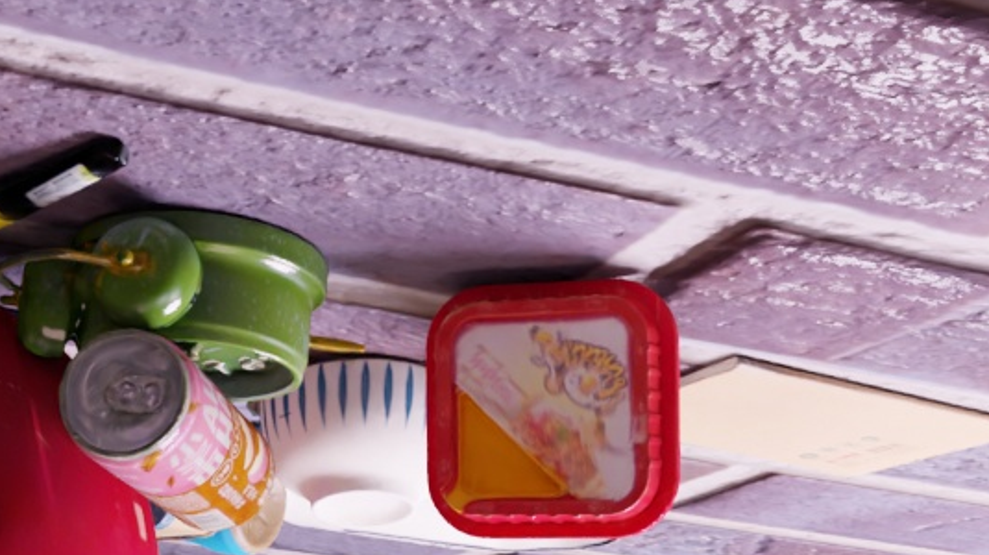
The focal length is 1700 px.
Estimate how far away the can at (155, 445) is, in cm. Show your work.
Endpoints: (81, 349), (252, 519)
Actual size ≈ 10.6 cm
Size in pixels = √((252 - 81)² + (519 - 349)²) = 241 px
Depth = focal length × actual size / size in pixels = 1700 × 10.6 / 241 = 74.8 cm
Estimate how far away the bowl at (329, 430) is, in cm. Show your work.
Endpoints: (340, 355), (340, 529)
Actual size ≈ 9.6 cm
Size in pixels = 529 - 355 = 174 px
Depth = focal length × actual size / size in pixels = 1700 × 9.6 / 174 = 93.8 cm
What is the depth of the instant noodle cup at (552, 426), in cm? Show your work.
Endpoints: (552, 282), (552, 537)
Actual size ≈ 12.1 cm
Size in pixels = 537 - 282 = 255 px
Depth = focal length × actual size / size in pixels = 1700 × 12.1 / 255 = 80.7 cm
